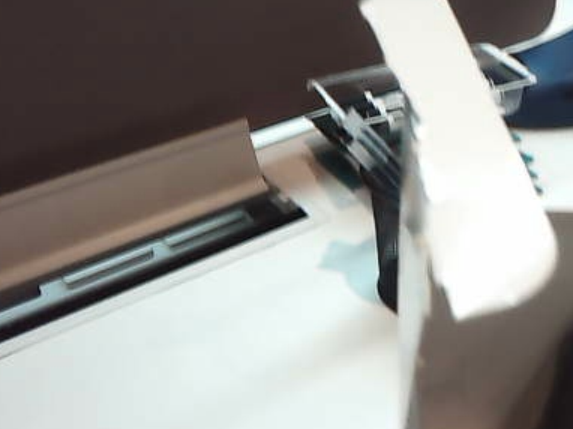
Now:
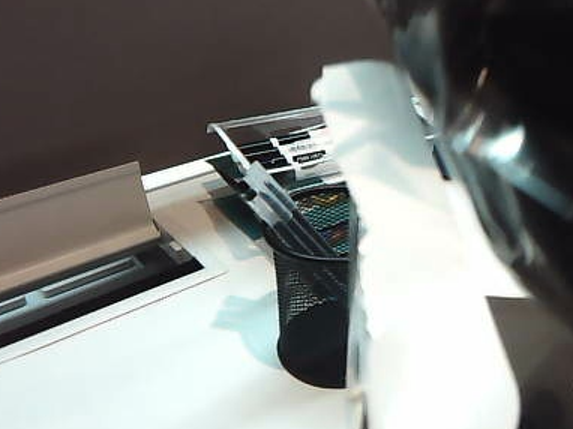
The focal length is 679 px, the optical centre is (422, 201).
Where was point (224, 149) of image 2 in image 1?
[323, 104]
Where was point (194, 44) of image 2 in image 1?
[290, 6]
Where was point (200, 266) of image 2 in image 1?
[305, 215]
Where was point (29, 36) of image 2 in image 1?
[143, 5]
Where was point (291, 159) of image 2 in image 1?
[385, 112]
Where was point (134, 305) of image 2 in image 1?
[245, 251]
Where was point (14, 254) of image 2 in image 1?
[139, 207]
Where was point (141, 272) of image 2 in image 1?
[251, 223]
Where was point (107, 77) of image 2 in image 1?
[213, 41]
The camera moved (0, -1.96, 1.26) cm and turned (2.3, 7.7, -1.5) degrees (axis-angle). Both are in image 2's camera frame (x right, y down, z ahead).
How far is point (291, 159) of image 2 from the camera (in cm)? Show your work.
Match in image 1: (385, 112)
Lens distortion: small
Corrected for the turn = (385, 112) rotated by (-2.3, -7.7, 1.5) degrees = (295, 136)
Parallax in y = 136 - 159 = -23 px
Pixels from centre = 136 - 201 = -65 px
Depth = (focal length * move down - pixels from centre * move ahead) / parallax = (679 * (-1.96) - (-65) * 1.26) / (-23) = (-1330.84 - (-81.9)) / (-23) = -1248.94 / (-23) = 54.3 cm
